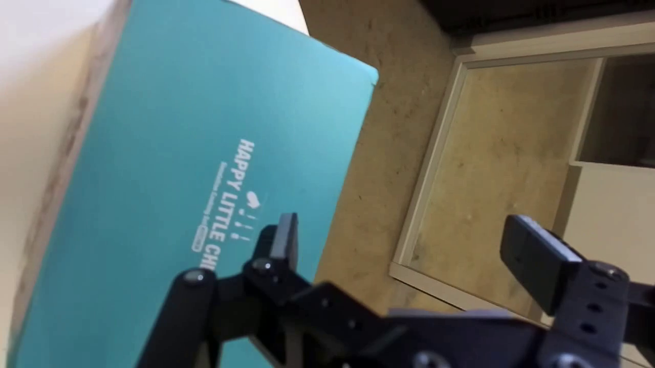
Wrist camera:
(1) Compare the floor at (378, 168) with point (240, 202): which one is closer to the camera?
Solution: point (240, 202)
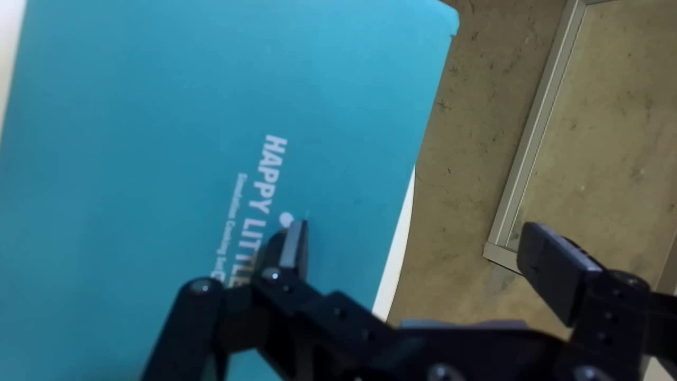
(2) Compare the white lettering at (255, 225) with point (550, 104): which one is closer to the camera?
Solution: the white lettering at (255, 225)
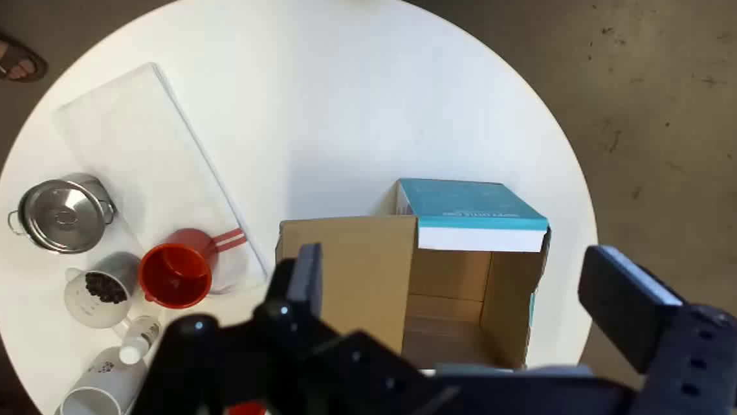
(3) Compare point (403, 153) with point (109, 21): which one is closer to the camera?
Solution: point (403, 153)
